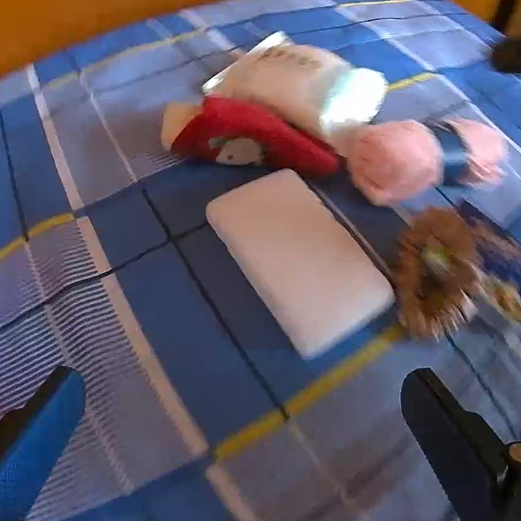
Prompt: Of right or left, which half of the picture lacks the brown scrunchie?
Response: left

Prompt: If something is placed just right of the brown scrunchie in the picture, is it on the side of the brown scrunchie that faces the red plush?
Response: no

Prompt: Would a line sliding down from the top of the photo reach the brown scrunchie before the red plush?
Response: no

